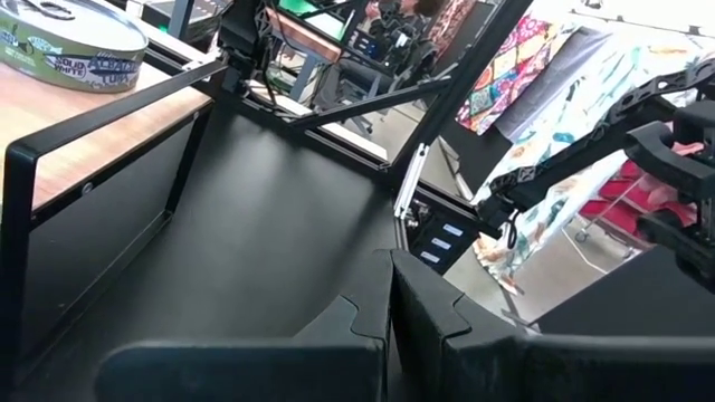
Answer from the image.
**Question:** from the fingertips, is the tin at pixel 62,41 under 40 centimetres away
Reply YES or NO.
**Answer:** YES

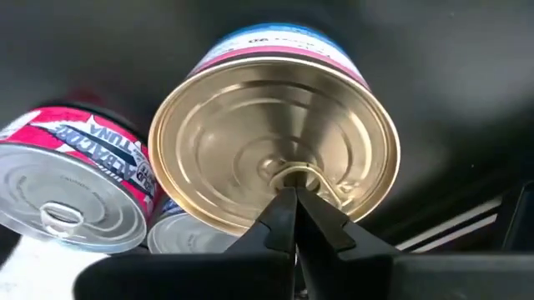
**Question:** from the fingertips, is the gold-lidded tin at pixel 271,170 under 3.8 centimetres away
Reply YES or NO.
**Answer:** YES

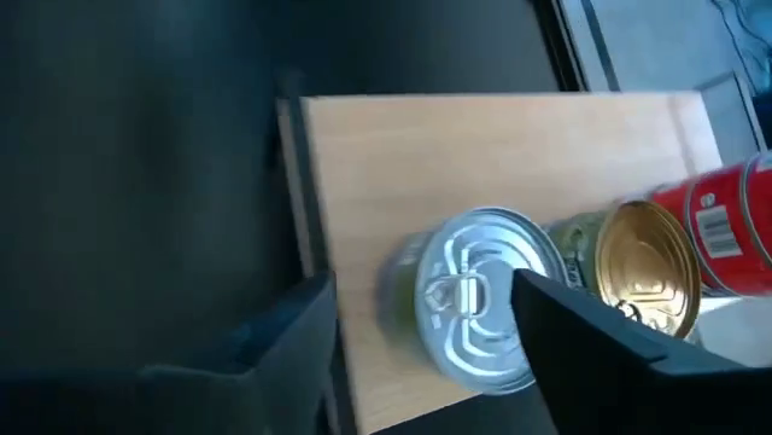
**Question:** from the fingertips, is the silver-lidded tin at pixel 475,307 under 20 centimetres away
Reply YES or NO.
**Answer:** YES

